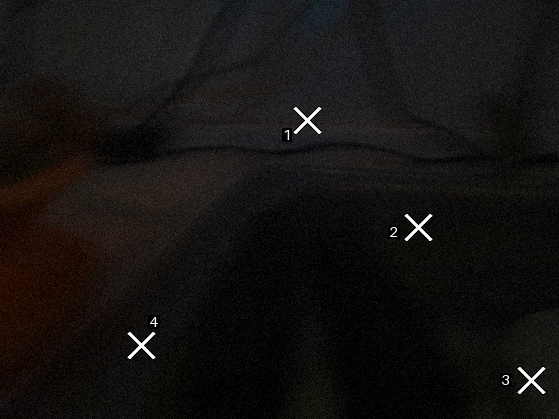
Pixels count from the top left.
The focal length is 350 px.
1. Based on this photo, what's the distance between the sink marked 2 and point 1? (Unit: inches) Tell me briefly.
Somewhere around 7.3 inches.
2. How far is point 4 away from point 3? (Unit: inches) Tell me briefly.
About 11.2 inches.
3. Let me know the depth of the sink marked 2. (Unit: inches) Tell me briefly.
It's about 13.5 inches away.
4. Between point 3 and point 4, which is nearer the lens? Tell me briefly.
It looks like point 4 is nearer.
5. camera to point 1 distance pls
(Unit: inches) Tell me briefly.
Estimated at 17.0 inches.
